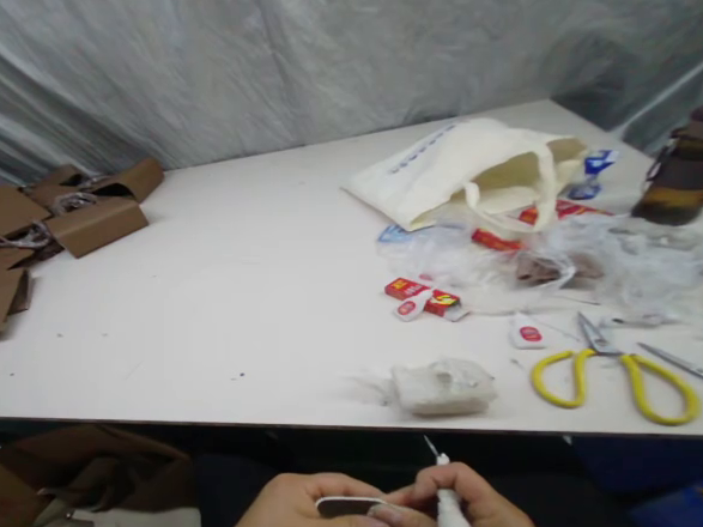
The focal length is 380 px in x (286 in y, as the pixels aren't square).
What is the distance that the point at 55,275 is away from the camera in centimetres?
82.3

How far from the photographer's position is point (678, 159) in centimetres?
66.7

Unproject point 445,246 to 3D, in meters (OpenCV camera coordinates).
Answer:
(0.143, -0.031, 0.675)

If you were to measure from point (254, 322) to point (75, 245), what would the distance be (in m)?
0.642

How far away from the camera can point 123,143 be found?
1.349 m

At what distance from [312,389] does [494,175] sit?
0.696m

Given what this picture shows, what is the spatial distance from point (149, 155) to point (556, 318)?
4.665 ft

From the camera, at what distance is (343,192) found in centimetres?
99.3

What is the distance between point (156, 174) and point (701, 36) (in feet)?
4.953

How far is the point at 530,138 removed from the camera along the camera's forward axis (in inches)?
30.70

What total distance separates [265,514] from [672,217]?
82.3cm

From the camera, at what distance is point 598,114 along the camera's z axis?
1332mm

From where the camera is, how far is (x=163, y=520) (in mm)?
620

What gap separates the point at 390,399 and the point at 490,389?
108mm

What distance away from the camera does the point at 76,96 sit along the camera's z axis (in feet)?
3.825

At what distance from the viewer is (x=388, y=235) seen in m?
0.785

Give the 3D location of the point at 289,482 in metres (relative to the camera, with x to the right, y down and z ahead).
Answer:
(-0.047, 0.228, 0.269)

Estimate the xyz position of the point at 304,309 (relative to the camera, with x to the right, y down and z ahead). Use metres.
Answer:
(-0.080, 0.103, 0.608)
